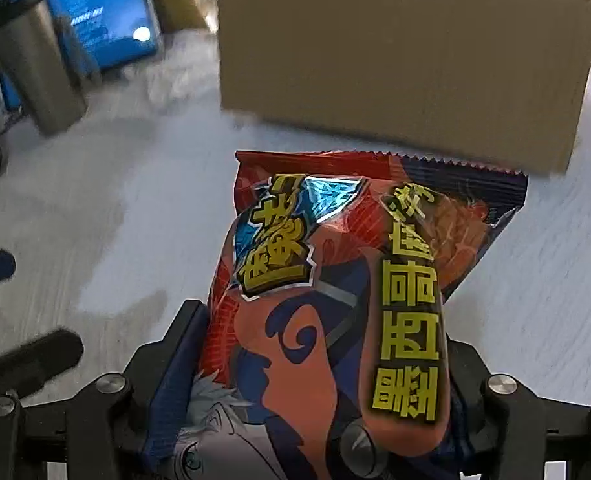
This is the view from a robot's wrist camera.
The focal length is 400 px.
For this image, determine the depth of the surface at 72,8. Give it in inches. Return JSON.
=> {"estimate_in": 15.6}
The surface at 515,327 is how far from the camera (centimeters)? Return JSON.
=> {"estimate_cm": 18.3}
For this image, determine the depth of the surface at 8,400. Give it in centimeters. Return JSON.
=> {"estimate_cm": 6.7}
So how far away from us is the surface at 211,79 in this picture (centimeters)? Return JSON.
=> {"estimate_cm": 39.2}
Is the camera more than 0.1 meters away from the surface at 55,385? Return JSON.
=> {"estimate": true}
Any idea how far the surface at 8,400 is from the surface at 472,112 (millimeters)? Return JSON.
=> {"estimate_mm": 259}
